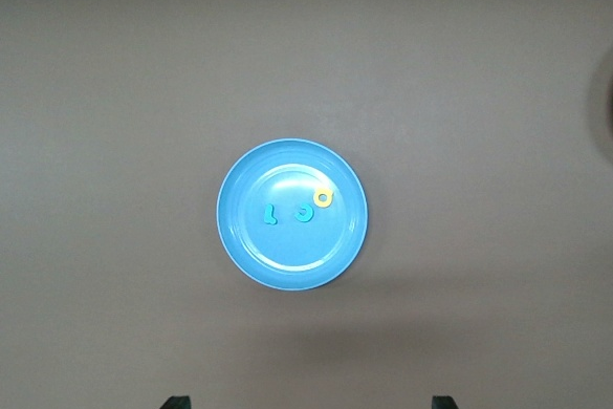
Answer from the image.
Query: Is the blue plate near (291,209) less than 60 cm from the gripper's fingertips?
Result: yes
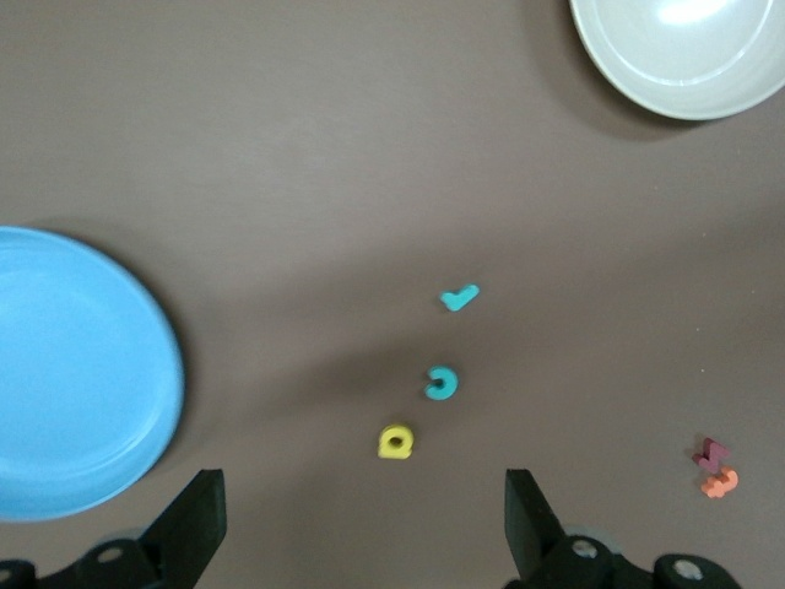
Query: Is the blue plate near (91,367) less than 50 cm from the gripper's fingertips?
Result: yes
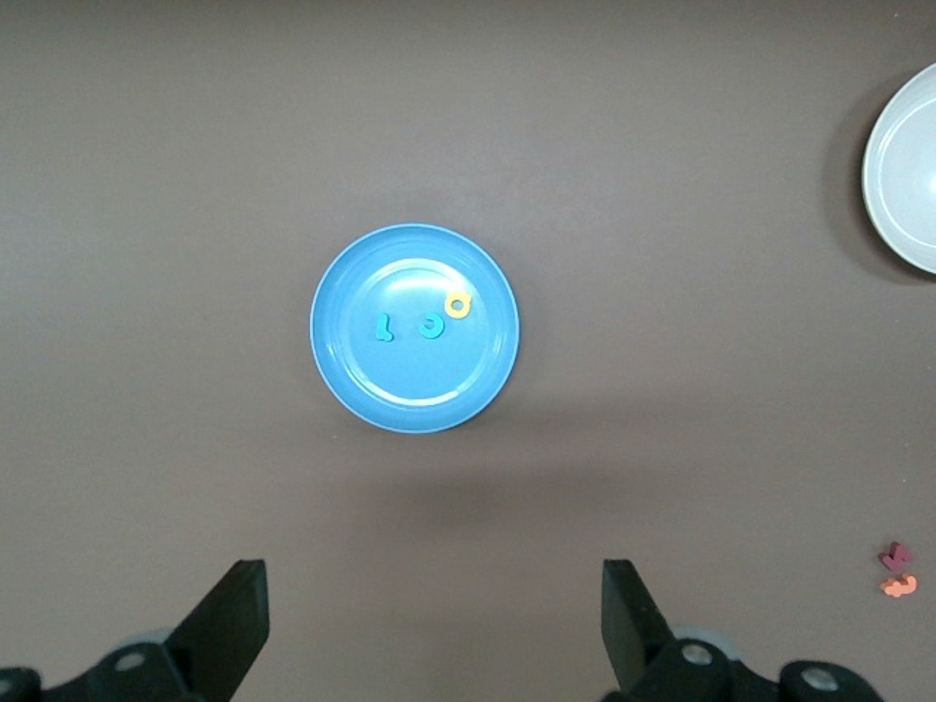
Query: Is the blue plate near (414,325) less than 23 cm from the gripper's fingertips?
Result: no
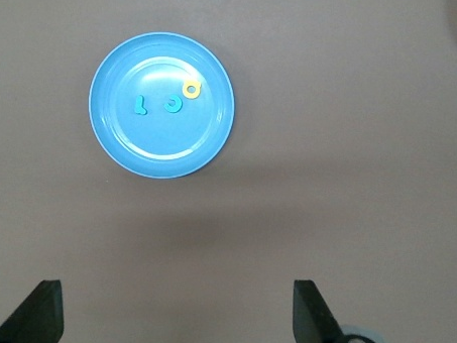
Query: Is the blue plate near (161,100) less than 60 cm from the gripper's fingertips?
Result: yes
